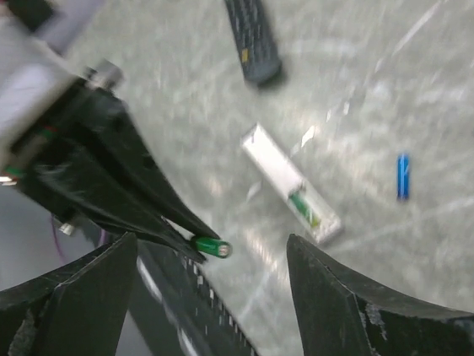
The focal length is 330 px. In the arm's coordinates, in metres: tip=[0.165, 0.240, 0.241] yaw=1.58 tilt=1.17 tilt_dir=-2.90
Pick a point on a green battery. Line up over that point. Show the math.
Green battery: pixel (217, 248)
Spot straight below the gripper: (325, 264)
Gap right in the image ≈ -0.022 m
Gap up in the image ≈ 0.002 m
Image right, in the arm's axes = (cos(yaw), sin(yaw)) = (cos(1.58), sin(1.58)) = (-0.009, 1.000)
Image up, in the arm's axes = (-sin(yaw), cos(yaw)) = (-1.000, -0.009)
Move = gap right · image right + gap up · image up = -0.022 · (-0.009, 1.000) + 0.002 · (-1.000, -0.009) = (-0.002, -0.022) m
Goal = tip + move = (0.165, 0.240) + (-0.002, -0.022) = (0.163, 0.218) m
Length of the move = √((-0.002)² + (-0.022)²) = 0.022 m
Lined up to begin with (within 0.02 m)? 0.022 ≥ 0.02, so no
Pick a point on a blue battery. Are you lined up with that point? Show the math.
Blue battery: pixel (404, 158)
Spot straight below the gripper: (325, 264)
Gap right in the image ≈ 0.086 m
Gap up in the image ≈ 0.100 m
Image right, in the arm's axes = (cos(yaw), sin(yaw)) = (cos(1.58), sin(1.58)) = (-0.009, 1.000)
Image up, in the arm's axes = (-sin(yaw), cos(yaw)) = (-1.000, -0.009)
Move = gap right · image right + gap up · image up = 0.086 · (-0.009, 1.000) + 0.100 · (-1.000, -0.009) = (-0.101, 0.085) m
Goal = tip + move = (0.165, 0.240) + (-0.101, 0.085) = (0.064, 0.325) m
Length of the move = √((-0.101)² + 0.085²) = 0.132 m
Lined up (within 0.02 m)? 0.132 ≥ 0.02, so no
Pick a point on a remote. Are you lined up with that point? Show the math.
Remote: pixel (254, 40)
Spot straight below the gripper: (325, 264)
Gap right in the image ≈ -0.061 m
Gap up in the image ≈ 0.279 m
Image right, in the arm's axes = (cos(yaw), sin(yaw)) = (cos(1.58), sin(1.58)) = (-0.009, 1.000)
Image up, in the arm's axes = (-sin(yaw), cos(yaw)) = (-1.000, -0.009)
Move = gap right · image right + gap up · image up = -0.061 · (-0.009, 1.000) + 0.279 · (-1.000, -0.009) = (-0.278, -0.064) m
Goal = tip + move = (0.165, 0.240) + (-0.278, -0.064) = (-0.113, 0.176) m
Length of the move = √((-0.278)² + (-0.064)²) = 0.285 m
Lined up (within 0.02 m)? 0.285 ≥ 0.02, so no
